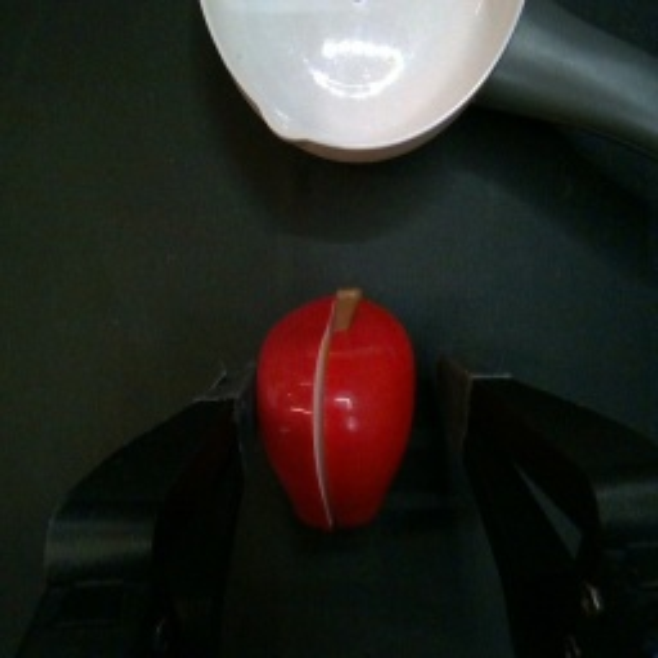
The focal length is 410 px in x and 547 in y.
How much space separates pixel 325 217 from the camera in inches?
6.22

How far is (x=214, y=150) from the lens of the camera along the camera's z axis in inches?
6.41

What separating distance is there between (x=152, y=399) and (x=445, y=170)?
0.434 ft

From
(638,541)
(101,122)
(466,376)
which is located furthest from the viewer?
(101,122)

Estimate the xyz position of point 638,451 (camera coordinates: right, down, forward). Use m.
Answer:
(0.060, 0.018, 0.077)

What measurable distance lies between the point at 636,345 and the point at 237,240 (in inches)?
6.04

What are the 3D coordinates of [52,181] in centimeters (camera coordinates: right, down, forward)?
(-11.5, -4.6, 16.6)

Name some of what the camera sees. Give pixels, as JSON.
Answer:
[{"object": "apple", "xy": [335, 409]}]

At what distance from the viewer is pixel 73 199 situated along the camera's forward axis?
16.5cm

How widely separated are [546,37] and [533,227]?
4.9 centimetres

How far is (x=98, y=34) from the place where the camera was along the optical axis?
6.68 inches

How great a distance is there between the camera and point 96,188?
165 mm

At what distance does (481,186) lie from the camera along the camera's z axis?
15.6cm

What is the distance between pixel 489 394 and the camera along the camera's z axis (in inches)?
4.25

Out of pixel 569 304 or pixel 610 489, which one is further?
pixel 569 304

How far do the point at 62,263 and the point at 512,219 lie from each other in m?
0.18

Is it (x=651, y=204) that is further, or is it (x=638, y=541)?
(x=651, y=204)

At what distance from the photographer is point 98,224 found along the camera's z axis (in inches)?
6.43
